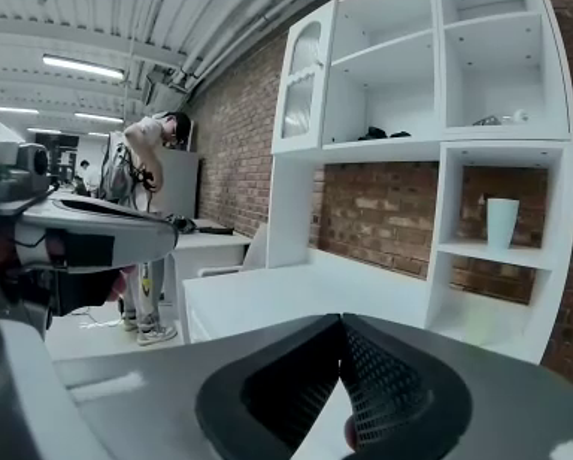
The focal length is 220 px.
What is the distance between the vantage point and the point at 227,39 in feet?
6.089

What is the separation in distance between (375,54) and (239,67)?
6.995 feet

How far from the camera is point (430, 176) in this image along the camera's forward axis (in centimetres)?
72.8

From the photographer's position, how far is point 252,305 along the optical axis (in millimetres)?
714

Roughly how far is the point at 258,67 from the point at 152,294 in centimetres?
201.8

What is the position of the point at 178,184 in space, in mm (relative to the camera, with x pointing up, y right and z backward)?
(540, -1363, -2789)

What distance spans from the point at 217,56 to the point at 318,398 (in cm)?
302.2

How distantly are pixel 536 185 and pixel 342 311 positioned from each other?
2.471ft

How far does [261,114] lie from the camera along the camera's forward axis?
172.3cm

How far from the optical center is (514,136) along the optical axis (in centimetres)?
29.2

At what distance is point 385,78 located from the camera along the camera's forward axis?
70.3 cm

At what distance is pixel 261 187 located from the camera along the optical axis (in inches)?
67.42

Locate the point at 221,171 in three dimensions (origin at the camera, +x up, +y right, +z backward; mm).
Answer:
(603, -692, -2364)

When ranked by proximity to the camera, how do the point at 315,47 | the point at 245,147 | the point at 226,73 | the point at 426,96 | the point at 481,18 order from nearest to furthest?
the point at 481,18 → the point at 426,96 → the point at 315,47 → the point at 245,147 → the point at 226,73

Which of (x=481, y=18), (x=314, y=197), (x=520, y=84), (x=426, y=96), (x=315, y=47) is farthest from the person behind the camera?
(x=314, y=197)

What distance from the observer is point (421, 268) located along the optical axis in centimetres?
77.9

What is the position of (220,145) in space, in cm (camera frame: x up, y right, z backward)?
(90.6, -75.5, -243.3)

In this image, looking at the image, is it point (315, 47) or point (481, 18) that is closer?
point (481, 18)

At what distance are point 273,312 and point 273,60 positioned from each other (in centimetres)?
189.3

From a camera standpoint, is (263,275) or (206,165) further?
(206,165)

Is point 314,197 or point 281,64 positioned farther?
point 281,64

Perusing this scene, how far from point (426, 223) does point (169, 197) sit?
2830mm

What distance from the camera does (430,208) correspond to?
2.418ft
